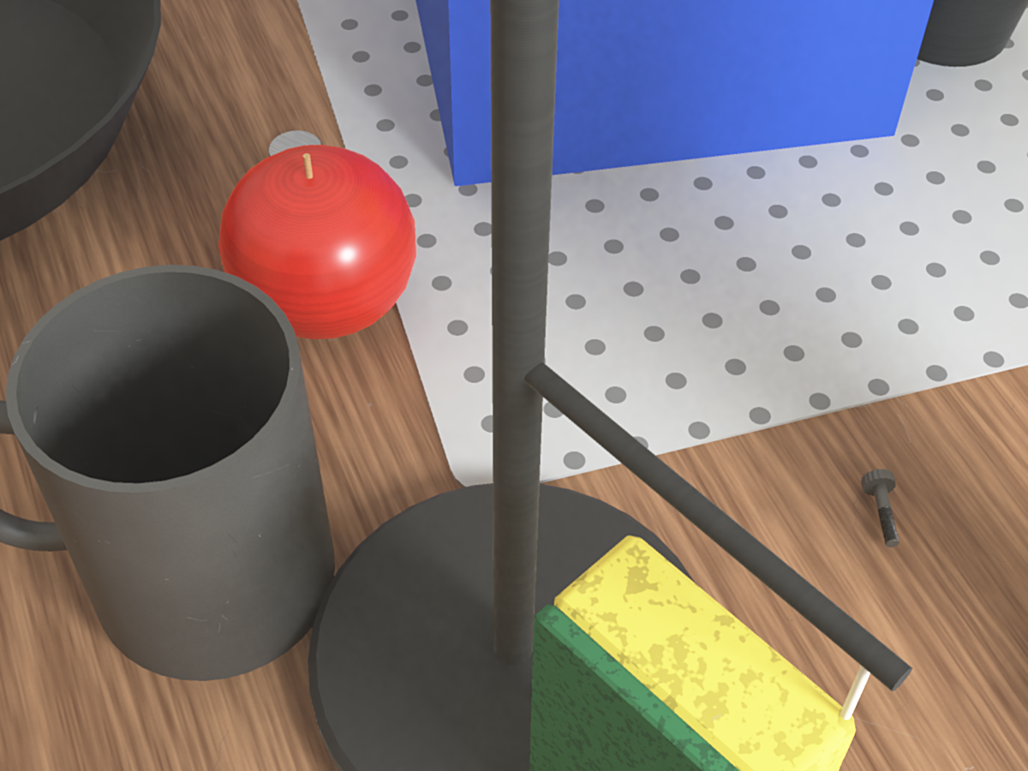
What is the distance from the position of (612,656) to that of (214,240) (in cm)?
33.1

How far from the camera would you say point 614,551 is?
0.355m

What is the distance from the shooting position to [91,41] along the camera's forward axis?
0.678m

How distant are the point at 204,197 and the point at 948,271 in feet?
1.040

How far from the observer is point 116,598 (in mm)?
445

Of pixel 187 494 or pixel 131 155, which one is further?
pixel 131 155

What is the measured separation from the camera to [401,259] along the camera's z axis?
21.24 inches

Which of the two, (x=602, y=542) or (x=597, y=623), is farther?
(x=602, y=542)

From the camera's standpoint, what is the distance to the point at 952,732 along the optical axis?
47.2 centimetres

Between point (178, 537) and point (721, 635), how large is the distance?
0.162 meters

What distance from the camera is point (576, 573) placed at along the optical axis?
0.491 m

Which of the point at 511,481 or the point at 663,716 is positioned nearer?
the point at 663,716

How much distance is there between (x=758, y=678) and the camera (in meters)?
0.333

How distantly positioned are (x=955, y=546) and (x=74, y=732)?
0.311 metres

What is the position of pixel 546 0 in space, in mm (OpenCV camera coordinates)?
(6, -71, 264)

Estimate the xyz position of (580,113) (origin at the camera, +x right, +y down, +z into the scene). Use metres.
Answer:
(0.028, -0.114, 0.603)

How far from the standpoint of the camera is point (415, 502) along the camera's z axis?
52.5 centimetres
